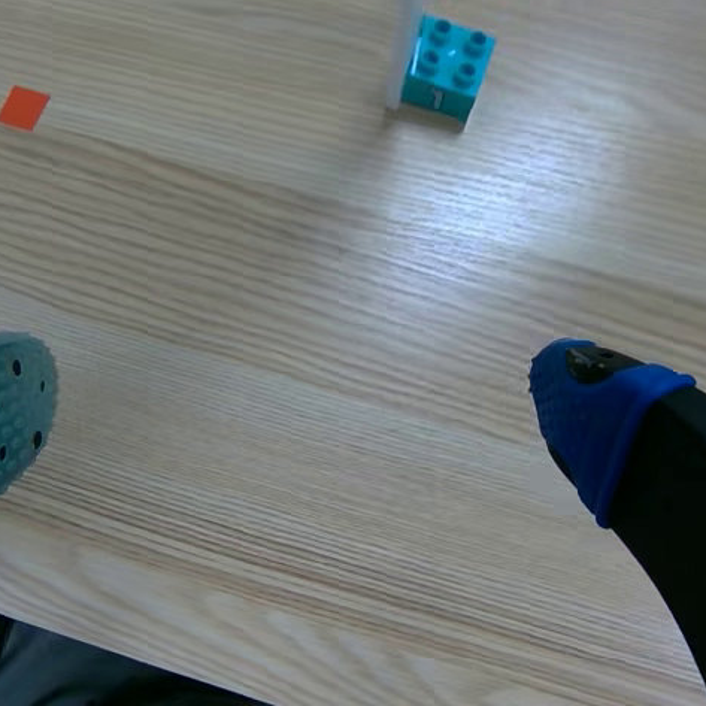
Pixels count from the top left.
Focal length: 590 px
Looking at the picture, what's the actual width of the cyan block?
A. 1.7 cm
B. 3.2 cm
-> B. 3.2 cm
